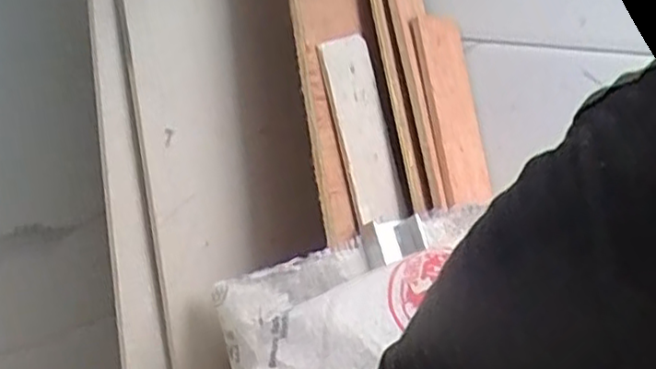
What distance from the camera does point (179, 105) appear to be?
49.3 cm

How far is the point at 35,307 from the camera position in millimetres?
573

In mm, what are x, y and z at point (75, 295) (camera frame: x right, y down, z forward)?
(-222, 97, 614)

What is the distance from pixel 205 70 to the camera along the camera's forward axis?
52.0cm

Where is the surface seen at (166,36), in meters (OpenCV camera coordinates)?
(-0.107, -0.098, 0.466)

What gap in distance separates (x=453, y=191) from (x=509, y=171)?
0.217 ft

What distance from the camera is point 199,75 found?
1.685ft

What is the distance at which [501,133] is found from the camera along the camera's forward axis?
64.9 cm

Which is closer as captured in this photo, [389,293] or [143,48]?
[389,293]

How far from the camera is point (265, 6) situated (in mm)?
619

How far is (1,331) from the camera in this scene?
0.546m

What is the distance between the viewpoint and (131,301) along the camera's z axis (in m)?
0.453

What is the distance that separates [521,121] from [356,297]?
320 millimetres

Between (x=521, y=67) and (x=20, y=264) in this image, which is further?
(x=521, y=67)

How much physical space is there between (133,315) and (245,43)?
0.785 feet

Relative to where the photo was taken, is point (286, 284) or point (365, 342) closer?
point (365, 342)

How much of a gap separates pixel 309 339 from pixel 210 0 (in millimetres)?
263

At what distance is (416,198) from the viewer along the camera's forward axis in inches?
23.33

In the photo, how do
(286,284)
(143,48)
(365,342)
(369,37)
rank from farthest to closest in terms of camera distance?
1. (369,37)
2. (286,284)
3. (143,48)
4. (365,342)

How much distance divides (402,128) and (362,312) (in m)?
0.246

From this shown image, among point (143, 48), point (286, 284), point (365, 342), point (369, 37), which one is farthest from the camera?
point (369, 37)

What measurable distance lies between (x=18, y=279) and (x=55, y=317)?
66 millimetres

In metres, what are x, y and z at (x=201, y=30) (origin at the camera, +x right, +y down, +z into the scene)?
(-0.092, -0.111, 0.507)
